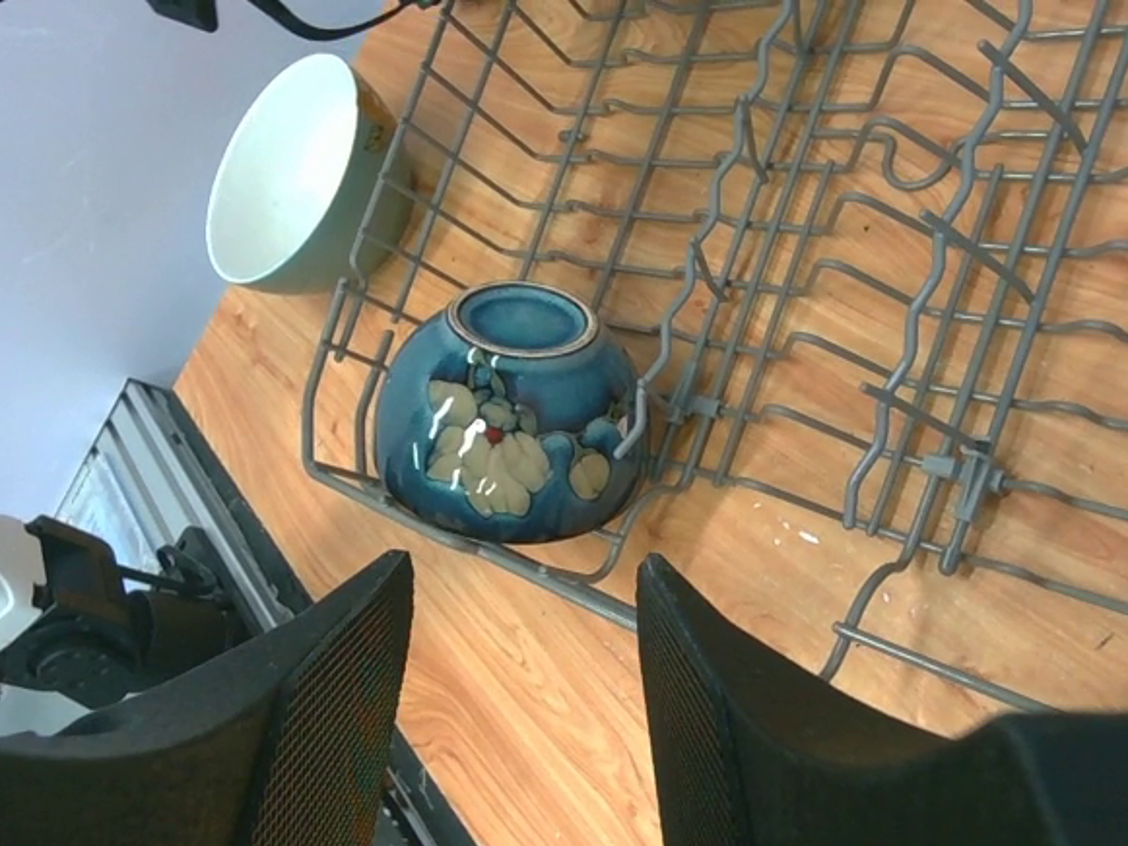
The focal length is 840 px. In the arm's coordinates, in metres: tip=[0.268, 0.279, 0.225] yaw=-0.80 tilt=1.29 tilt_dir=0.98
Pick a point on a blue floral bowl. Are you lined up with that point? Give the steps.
Blue floral bowl: at (509, 389)
Where the gripper would land if it went straight down: (873, 672)
Gap right in the image ~ -0.090 m
Gap up in the image ~ 0.098 m
Image right, in the arm's axes = (cos(yaw), sin(yaw)) = (cos(-0.80), sin(-0.80)) = (0.697, -0.717)
Image up, in the arm's axes = (-sin(yaw), cos(yaw)) = (0.717, 0.697)
Move = gap right * image right + gap up * image up = -0.090 * (0.697, -0.717) + 0.098 * (0.717, 0.697) = (0.008, 0.133) m
Target = tip + move = (0.268, 0.279) + (0.008, 0.133) = (0.276, 0.412) m
Distance to move = sqrt(0.008**2 + 0.133**2) = 0.133 m
Lined up (within 0.02 m)? 0.133 >= 0.02, so no
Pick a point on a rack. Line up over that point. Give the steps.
Rack: at (822, 340)
Where the gripper would land if it went straight down: (873, 672)
Gap right in the image ~ 0.001 m
Gap up in the image ~ 0.129 m
Image right, in the arm's axes = (cos(yaw), sin(yaw)) = (cos(-0.80), sin(-0.80)) = (0.697, -0.717)
Image up, in the arm's axes = (-sin(yaw), cos(yaw)) = (0.717, 0.697)
Move = gap right * image right + gap up * image up = 0.001 * (0.697, -0.717) + 0.129 * (0.717, 0.697) = (0.093, 0.089) m
Target = tip + move = (0.268, 0.279) + (0.093, 0.089) = (0.361, 0.368) m
Distance to move = sqrt(0.093**2 + 0.089**2) = 0.129 m
Already lined up (within 0.02 m)? 0.129 >= 0.02, so no
